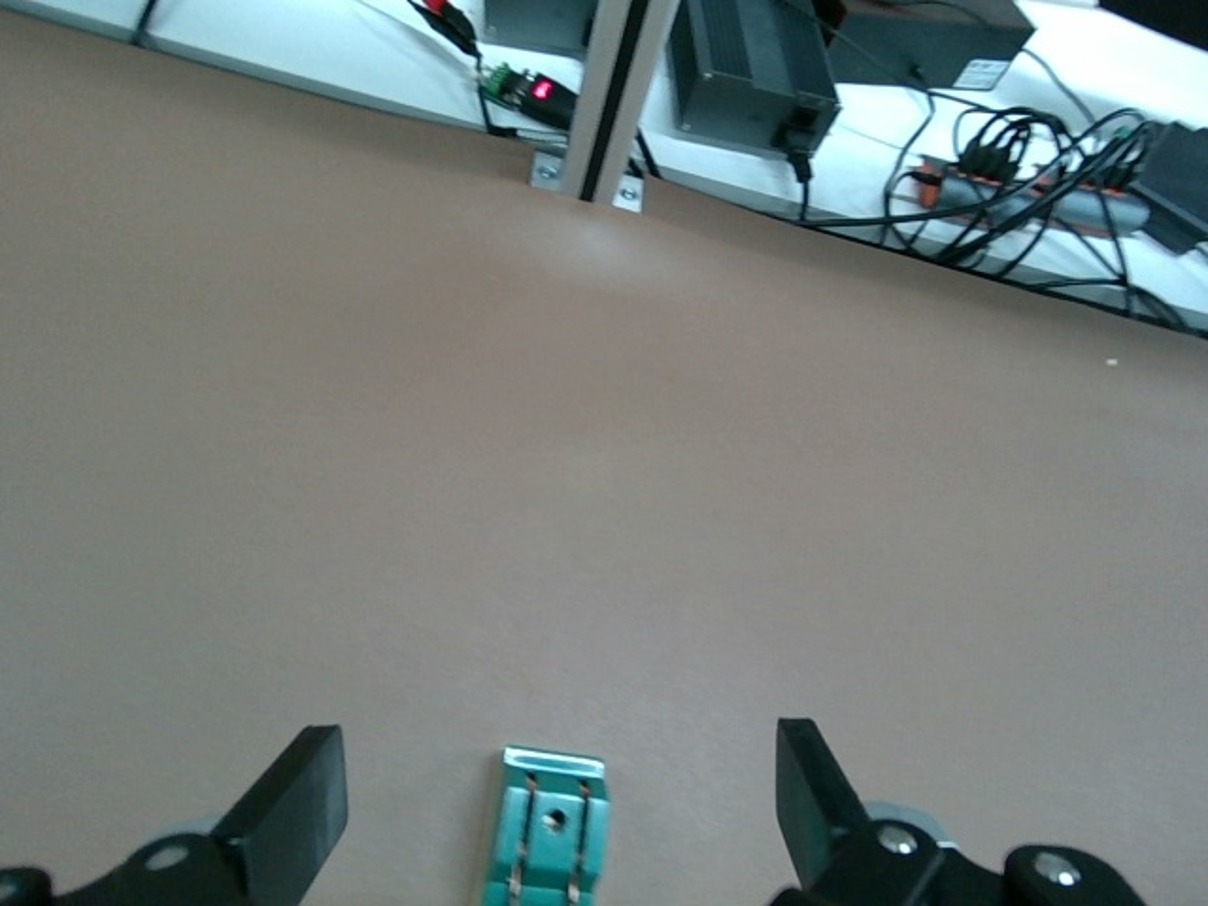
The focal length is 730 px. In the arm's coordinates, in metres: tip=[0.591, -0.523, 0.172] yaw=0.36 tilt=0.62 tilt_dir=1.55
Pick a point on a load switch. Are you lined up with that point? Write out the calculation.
Load switch: pixel (552, 852)
Where the gripper would land if lowered vertically: (485, 788)
Offset right in the image ≈ 0.022 m
Offset up in the image ≈ -0.024 m
Image right, in the arm's axes = (cos(yaw), sin(yaw)) = (cos(0.36), sin(0.36)) = (0.936, 0.352)
Image up, in the arm's axes = (-sin(yaw), cos(yaw)) = (-0.352, 0.936)
Move = offset right × image right + offset up × image up = 0.022 × (0.936, 0.352) + (-0.024) × (-0.352, 0.936) = (0.029, -0.015) m
Target = tip + move = (0.591, -0.523) + (0.029, -0.015) = (0.620, -0.538) m
Length of the move = √(0.029² + (-0.015)²) = 0.033 m
Lined up (within 0.02 m)? 0.033 ≥ 0.02, so no
